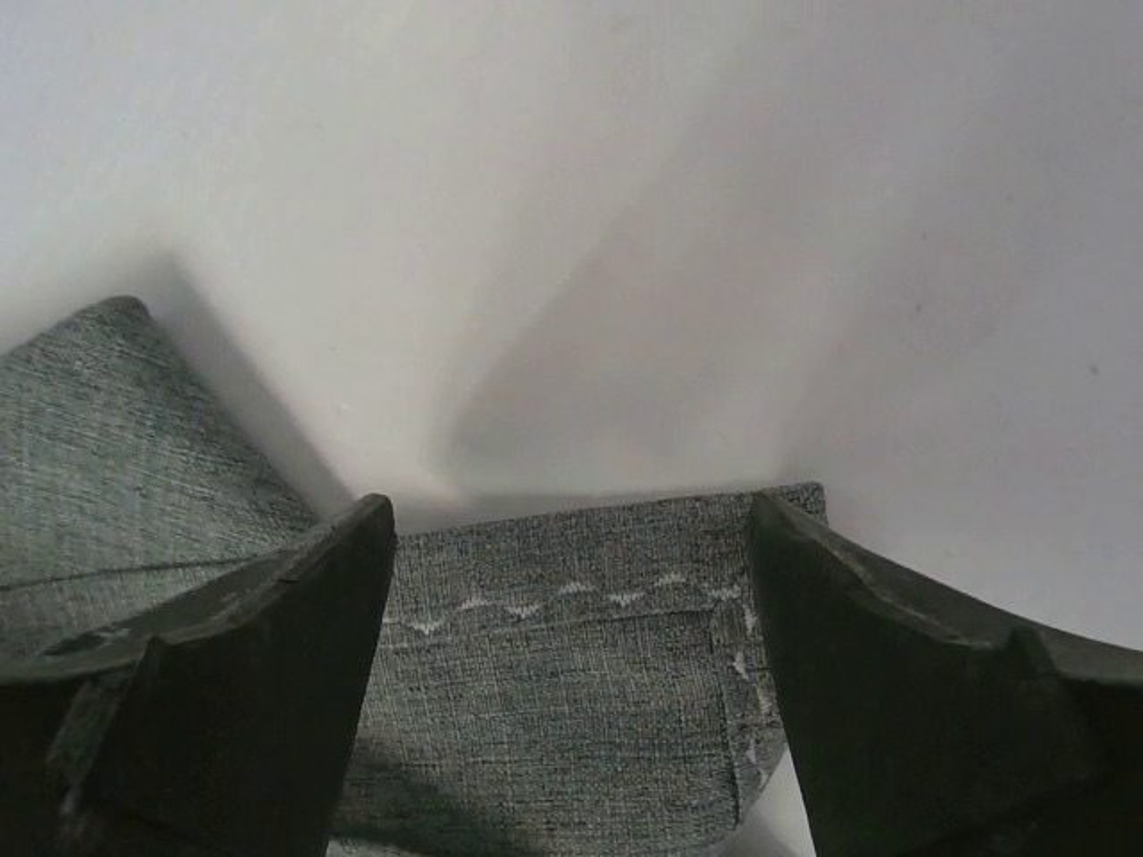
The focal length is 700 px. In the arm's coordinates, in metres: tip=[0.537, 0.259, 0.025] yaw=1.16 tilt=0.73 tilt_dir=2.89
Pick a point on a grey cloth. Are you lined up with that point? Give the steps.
Grey cloth: at (568, 700)
Going straight down, the gripper lands at: (575, 492)
Offset right in the image ≈ -0.002 m
Offset up in the image ≈ -0.052 m
Image right, in the arm's axes = (cos(yaw), sin(yaw)) = (cos(1.16), sin(1.16)) = (0.399, 0.917)
Image up, in the arm's axes = (-sin(yaw), cos(yaw)) = (-0.917, 0.399)
Move = offset right · image right + offset up · image up = -0.002 · (0.399, 0.917) + (-0.052) · (-0.917, 0.399) = (0.047, -0.023) m
Goal = tip + move = (0.537, 0.259) + (0.047, -0.023) = (0.584, 0.236) m
Length of the move = √(0.047² + (-0.023)²) = 0.052 m
Lined up (within 0.02 m)? 0.052 ≥ 0.02, so no
